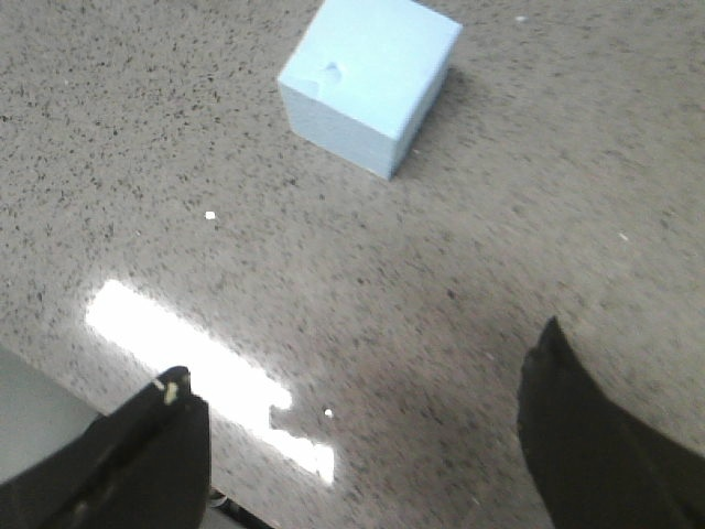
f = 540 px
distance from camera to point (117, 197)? around 28.9 centimetres
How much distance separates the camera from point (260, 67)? around 30.1 centimetres
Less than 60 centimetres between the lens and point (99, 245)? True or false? true
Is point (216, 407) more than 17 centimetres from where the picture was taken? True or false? true
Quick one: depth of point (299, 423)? around 26.9 centimetres
